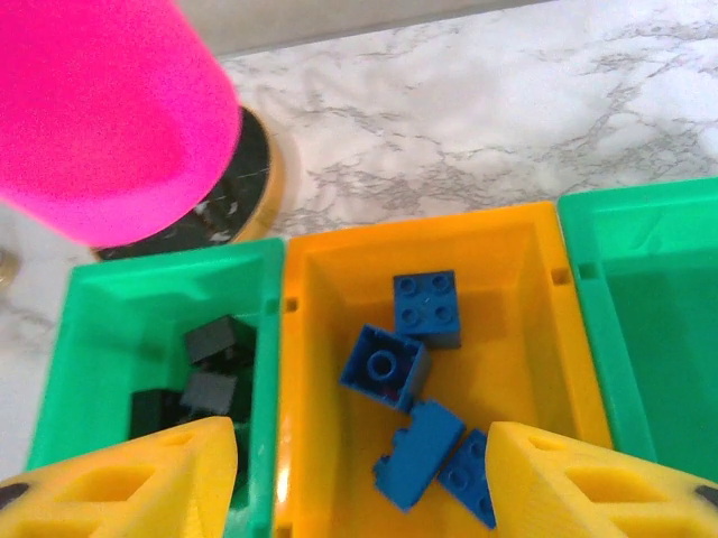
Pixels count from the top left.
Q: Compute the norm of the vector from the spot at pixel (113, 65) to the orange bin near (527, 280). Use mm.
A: About 183 mm.
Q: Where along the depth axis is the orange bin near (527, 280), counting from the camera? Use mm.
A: About 211 mm.
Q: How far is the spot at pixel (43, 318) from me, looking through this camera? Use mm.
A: About 323 mm.
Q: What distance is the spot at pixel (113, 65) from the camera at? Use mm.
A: About 108 mm.
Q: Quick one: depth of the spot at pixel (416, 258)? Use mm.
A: About 208 mm.
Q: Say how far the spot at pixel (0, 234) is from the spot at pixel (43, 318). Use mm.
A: About 104 mm.
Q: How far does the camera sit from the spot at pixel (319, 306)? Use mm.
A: About 207 mm.
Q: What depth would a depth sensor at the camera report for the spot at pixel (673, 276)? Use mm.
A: About 228 mm.
